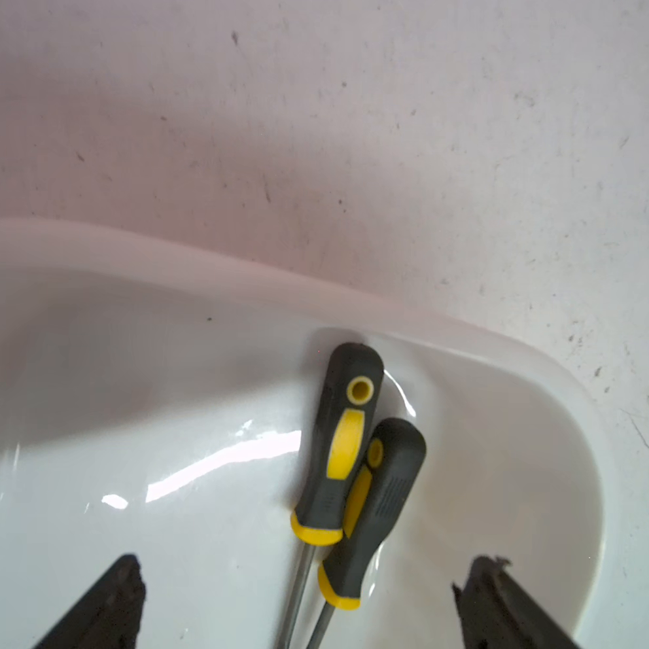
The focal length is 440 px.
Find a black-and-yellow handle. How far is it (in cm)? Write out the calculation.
Pixel: (397, 445)
Edges: (334, 607), (408, 422)
Size in pixels = sqrt((408 - 334)^2 + (607 - 422)^2) = 199 px
Physical size ≈ 6.3 cm
Distance from the camera = focal length * physical size / size in pixels = 440 * 6.3 / 199 = 13.9 cm
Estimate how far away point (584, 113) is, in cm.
14.6
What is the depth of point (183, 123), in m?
0.118
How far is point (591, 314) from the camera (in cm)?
16.5
